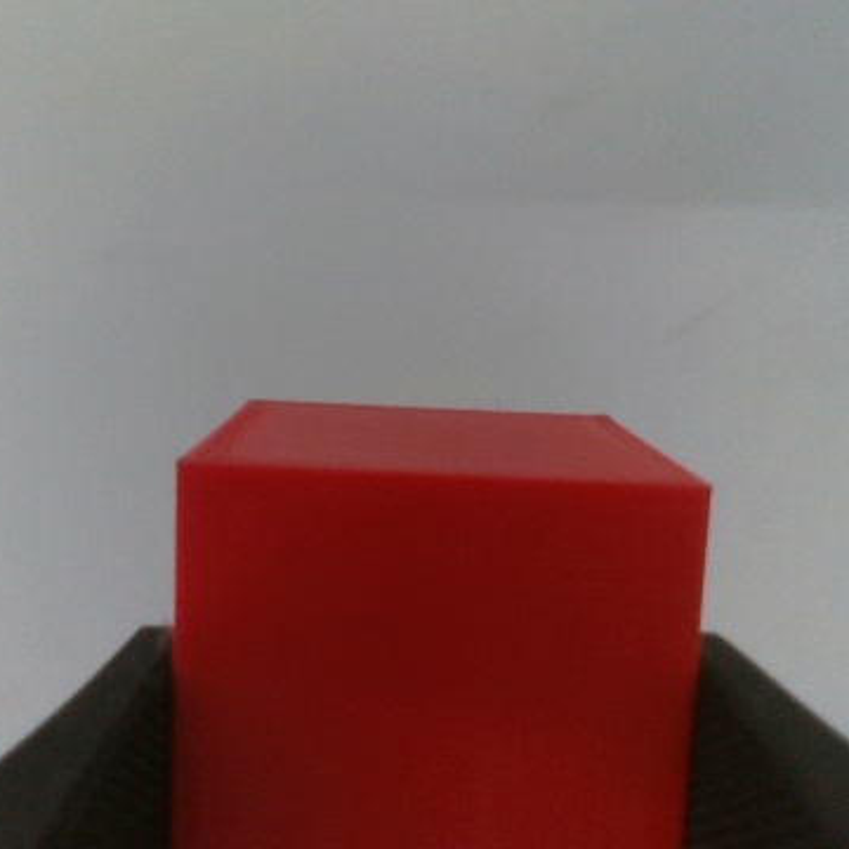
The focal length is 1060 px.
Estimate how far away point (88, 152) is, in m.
0.254
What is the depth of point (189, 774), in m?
0.110
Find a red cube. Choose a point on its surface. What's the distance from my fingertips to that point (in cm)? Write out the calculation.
Where the fingertips would meet: at (421, 708), depth ≈ 11.9 cm
Red cube: at (437, 640), depth ≈ 10.9 cm
Forward = object depth - fingertip depth = 10.9 - 11.9 = -1.0 cm
Right of the fingertips ≈ 0.1 cm
Down from the fingertips ≈ -0.9 cm
Distance = √(forward² + right² + down²) = √((-1.0)² + 0.1² + (-0.9)²) = 1.3 cm
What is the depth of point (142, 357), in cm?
25.7
